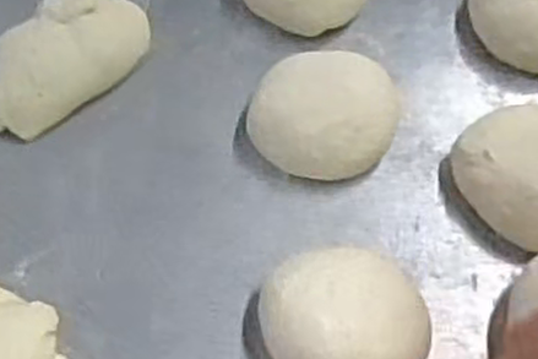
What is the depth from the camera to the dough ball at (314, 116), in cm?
59.6
